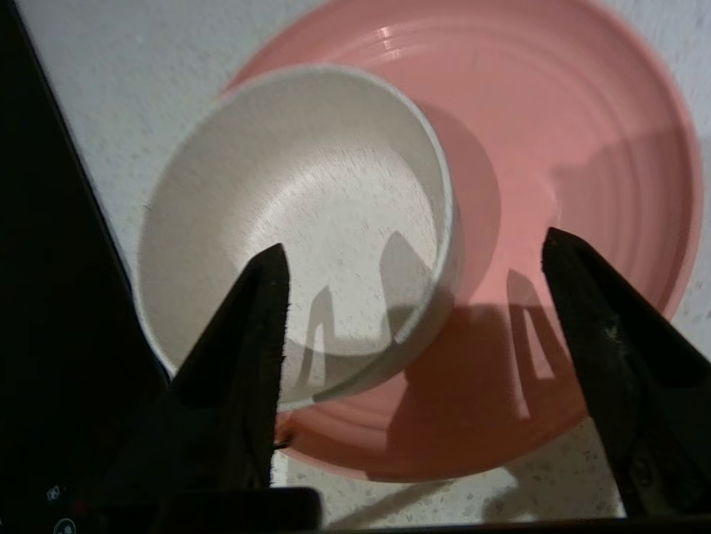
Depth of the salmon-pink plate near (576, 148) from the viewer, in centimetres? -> 17.8
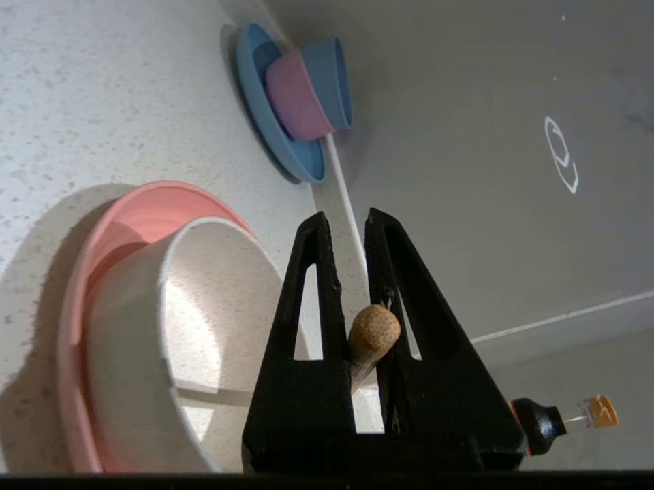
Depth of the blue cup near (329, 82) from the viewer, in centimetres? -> 49.9
